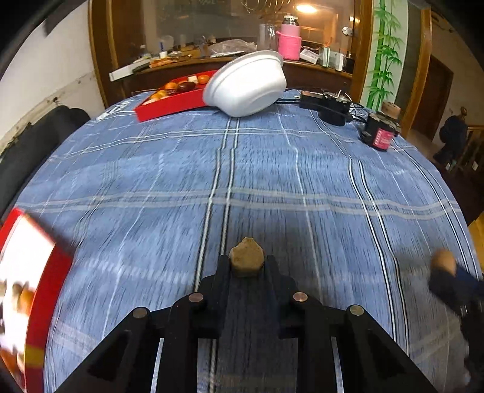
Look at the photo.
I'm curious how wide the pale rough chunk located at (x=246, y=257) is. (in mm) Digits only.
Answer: 21
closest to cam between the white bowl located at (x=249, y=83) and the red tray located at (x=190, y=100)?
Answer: white bowl
